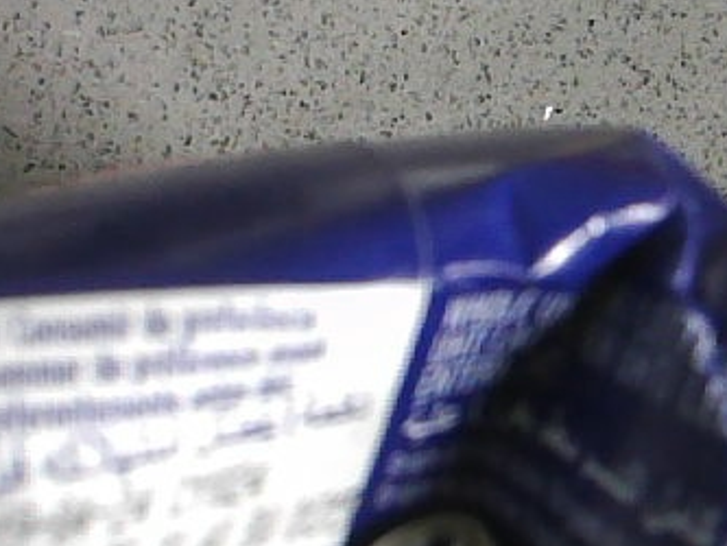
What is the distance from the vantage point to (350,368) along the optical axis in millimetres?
66

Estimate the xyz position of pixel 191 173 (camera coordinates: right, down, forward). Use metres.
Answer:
(-0.011, -0.006, 0.069)

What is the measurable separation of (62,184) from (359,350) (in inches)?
9.36

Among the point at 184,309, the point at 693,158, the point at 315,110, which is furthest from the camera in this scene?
the point at 693,158

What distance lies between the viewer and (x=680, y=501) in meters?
0.066

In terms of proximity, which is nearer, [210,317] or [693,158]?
[210,317]

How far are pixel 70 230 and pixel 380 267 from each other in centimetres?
1.8

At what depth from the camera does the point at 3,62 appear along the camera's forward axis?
28.6cm

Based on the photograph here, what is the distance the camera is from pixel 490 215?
6.8 cm

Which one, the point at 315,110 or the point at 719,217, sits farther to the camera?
the point at 315,110

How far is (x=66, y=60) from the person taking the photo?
292mm

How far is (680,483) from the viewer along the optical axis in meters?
0.066

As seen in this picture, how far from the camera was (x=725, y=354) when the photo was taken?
2.57 inches

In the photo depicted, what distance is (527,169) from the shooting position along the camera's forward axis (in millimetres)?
71

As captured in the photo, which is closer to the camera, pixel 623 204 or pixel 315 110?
pixel 623 204

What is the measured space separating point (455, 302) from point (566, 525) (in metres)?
0.017

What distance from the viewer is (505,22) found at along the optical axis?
34.1cm

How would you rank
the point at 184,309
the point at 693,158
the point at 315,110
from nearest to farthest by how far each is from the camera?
the point at 184,309, the point at 315,110, the point at 693,158

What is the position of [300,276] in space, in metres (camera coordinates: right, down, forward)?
(-0.004, 0.000, 0.061)

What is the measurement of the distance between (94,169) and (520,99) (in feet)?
0.443

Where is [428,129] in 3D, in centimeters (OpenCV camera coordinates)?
(2.0, -4.4, 32.9)
